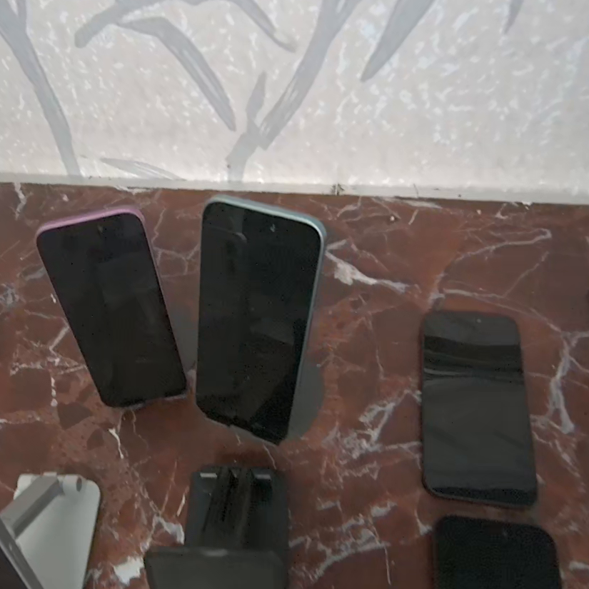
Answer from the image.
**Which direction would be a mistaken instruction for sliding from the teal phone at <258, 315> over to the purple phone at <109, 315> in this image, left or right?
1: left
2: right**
2

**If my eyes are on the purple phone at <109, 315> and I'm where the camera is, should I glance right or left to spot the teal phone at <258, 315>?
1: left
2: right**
2

